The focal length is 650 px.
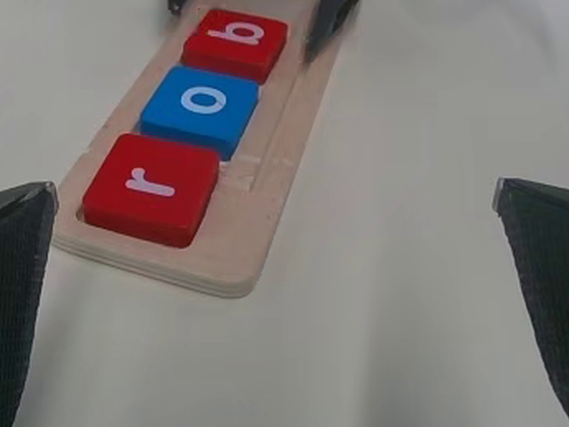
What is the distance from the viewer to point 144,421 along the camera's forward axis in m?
0.143

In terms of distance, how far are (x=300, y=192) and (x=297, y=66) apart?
5.7 cm

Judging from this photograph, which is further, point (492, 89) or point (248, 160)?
point (492, 89)

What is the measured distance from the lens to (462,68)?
245 mm

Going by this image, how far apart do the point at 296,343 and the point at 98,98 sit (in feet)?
0.358

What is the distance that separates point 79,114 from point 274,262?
0.084 meters

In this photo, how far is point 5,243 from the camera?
8.1 centimetres

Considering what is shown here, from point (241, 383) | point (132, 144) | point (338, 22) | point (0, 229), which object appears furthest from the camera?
point (338, 22)

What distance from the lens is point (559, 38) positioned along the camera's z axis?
0.269m

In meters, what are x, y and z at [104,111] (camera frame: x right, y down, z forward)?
(-0.059, -0.034, 0.209)

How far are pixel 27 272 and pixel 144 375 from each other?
6.7cm

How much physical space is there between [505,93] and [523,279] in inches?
5.97

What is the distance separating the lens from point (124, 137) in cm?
18.6

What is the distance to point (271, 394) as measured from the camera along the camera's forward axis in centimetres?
15.1

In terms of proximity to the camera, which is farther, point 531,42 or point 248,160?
point 531,42

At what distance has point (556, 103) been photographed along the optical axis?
0.780ft

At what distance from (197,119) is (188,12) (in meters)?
0.074

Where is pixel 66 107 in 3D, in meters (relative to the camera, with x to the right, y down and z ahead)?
(-0.072, -0.035, 0.208)

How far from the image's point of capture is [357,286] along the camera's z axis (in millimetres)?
174

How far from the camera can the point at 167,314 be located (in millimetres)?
161

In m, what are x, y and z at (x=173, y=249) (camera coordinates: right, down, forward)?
(-0.029, 0.009, 0.169)

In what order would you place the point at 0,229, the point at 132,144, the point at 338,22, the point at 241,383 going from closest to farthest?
the point at 0,229 → the point at 241,383 → the point at 132,144 → the point at 338,22

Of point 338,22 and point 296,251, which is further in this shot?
point 338,22
